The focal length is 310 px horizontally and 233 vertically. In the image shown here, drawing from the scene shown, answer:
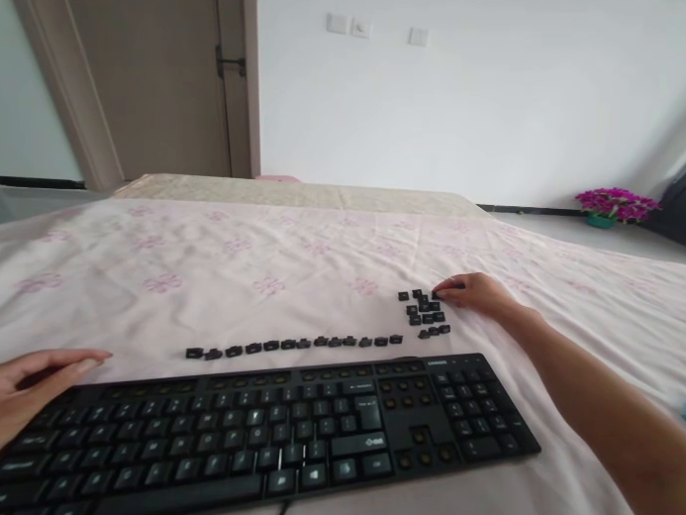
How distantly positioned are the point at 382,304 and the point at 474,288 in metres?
0.14

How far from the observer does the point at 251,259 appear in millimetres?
573

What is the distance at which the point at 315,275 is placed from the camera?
1.785 feet

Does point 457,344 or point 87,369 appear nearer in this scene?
point 87,369

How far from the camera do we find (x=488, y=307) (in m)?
0.41

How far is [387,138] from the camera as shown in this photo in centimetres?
158.4

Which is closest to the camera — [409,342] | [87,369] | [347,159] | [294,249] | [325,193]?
[87,369]

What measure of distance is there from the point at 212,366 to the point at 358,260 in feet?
1.02

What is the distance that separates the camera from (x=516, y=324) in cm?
36.7

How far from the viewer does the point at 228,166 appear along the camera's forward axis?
203.1 centimetres

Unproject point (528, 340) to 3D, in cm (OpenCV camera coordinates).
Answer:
(21.6, 12.6, 35.4)

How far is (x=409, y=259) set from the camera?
1.999ft

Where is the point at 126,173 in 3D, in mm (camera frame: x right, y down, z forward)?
(-1336, -705, 2020)

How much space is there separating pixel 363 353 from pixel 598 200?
261.9cm

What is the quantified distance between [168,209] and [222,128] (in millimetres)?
1437

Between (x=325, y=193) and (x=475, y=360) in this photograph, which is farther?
(x=325, y=193)

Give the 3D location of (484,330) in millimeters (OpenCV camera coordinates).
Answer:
(207, 138, 450)

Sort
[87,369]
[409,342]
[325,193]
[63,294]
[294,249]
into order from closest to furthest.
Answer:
[87,369] → [409,342] → [63,294] → [294,249] → [325,193]

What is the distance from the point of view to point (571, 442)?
323 millimetres

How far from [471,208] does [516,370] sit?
692 millimetres

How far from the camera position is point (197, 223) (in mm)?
679

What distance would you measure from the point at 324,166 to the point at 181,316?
4.903 ft
